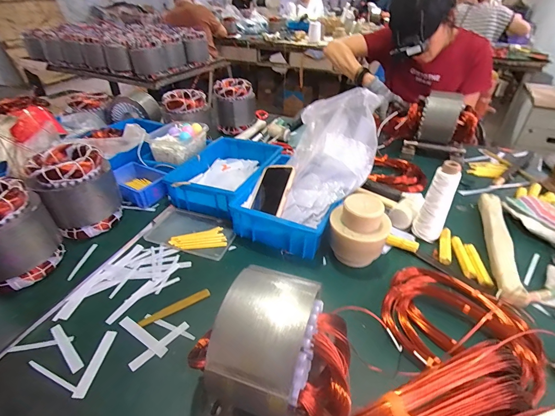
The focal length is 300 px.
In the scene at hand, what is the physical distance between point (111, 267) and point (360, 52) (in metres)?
1.09

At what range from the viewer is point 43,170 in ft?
1.83

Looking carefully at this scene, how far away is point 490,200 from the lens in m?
0.75

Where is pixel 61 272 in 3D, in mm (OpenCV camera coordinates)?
(-416, 125, 578)

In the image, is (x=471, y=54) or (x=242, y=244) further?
(x=471, y=54)

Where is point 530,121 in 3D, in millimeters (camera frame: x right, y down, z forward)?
(1753, -594, 2135)

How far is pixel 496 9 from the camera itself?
2008mm

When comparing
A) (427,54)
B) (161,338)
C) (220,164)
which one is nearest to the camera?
(161,338)

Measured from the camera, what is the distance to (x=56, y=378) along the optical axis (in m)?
0.42

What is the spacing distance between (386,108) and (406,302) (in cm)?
71.5

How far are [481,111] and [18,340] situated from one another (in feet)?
5.93

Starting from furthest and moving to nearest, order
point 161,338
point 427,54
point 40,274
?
point 427,54 > point 40,274 > point 161,338

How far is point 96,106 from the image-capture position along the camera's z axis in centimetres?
104.9

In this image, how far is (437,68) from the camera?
1123 mm

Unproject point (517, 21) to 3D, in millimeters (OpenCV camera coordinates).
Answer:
(1626, -1263, 2112)

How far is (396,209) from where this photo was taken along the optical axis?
692mm

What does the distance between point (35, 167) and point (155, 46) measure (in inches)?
46.12

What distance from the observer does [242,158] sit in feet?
2.93

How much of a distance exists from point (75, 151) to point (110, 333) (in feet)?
1.35

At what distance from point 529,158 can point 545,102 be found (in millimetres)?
1554

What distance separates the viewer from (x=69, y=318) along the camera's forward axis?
499 mm

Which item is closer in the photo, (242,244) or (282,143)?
(242,244)
